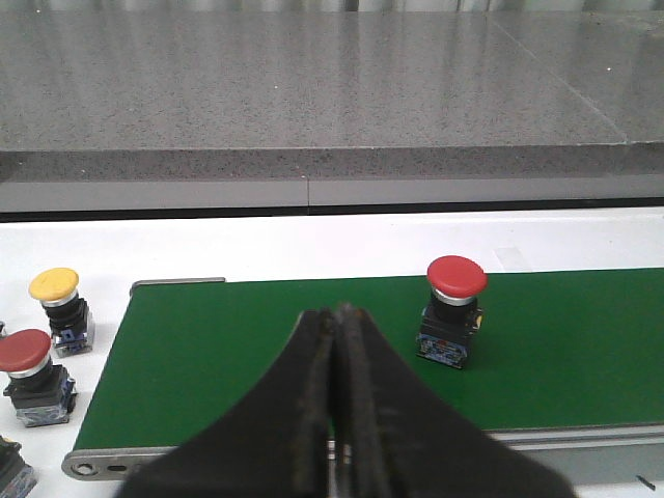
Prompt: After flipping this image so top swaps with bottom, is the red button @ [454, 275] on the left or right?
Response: Right.

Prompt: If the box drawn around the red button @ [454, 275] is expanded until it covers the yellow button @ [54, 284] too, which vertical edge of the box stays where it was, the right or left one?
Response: Right.

